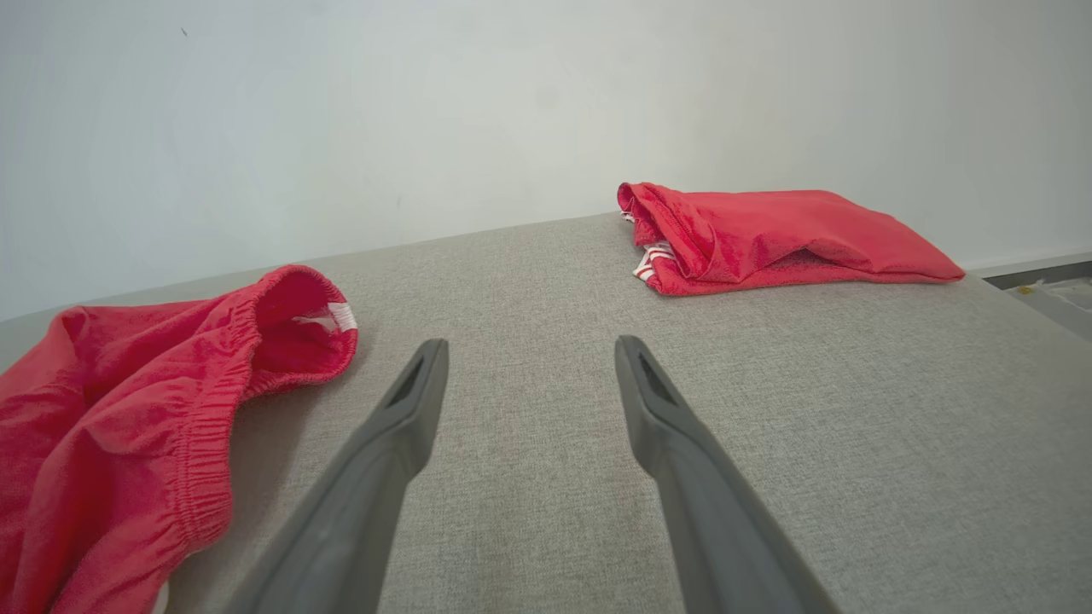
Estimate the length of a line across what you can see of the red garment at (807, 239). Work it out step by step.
True size ~ 20.9 cm
Edge pixels: (634, 239), (924, 239)
Apparent size = 924 - 634 = 290 px
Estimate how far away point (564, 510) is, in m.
0.175
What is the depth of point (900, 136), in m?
0.596
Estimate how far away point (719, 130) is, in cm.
58.1
